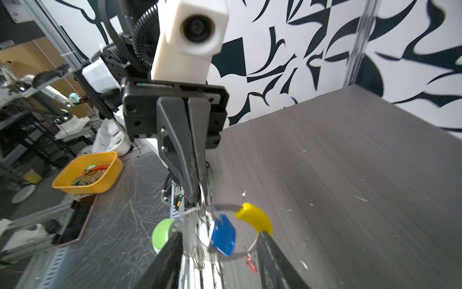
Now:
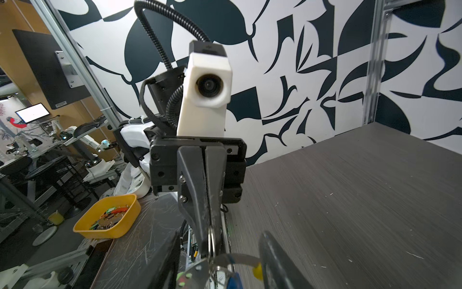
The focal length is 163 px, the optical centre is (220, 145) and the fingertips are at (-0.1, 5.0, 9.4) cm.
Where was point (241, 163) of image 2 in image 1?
[221, 114]
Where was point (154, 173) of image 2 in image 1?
[130, 123]
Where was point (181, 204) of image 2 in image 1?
[164, 155]
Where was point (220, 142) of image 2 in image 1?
[202, 91]
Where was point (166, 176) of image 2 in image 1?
[143, 126]
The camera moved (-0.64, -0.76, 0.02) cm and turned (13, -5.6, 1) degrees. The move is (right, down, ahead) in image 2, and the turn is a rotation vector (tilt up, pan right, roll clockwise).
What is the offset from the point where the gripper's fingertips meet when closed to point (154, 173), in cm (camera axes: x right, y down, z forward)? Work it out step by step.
Match in image 1: (130, 123)
Lens distortion: small, but non-square pixels can throw off triangulation
Depth by eye ≈ 16.3 cm
Right of the camera ≈ -6.5 cm
Down from the camera ≈ 2.5 cm
Offset = (right, down, depth) − fingertips = (-6.5, 2.5, 16.3) − (-0.1, 5.0, 9.4) = (-6.4, -2.5, 6.9) cm
Between the fingers? no
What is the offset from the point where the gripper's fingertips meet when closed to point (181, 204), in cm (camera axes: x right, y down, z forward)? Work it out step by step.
Match in image 1: (164, 155)
Lens distortion: small, but non-square pixels can throw off triangulation
Depth by eye ≈ 15.6 cm
Right of the camera ≈ -3.7 cm
Down from the camera ≈ 5.3 cm
Offset = (right, down, depth) − fingertips = (-3.7, 5.3, 15.6) − (-0.1, 5.0, 9.4) = (-3.6, 0.3, 6.2) cm
Between the fingers? no
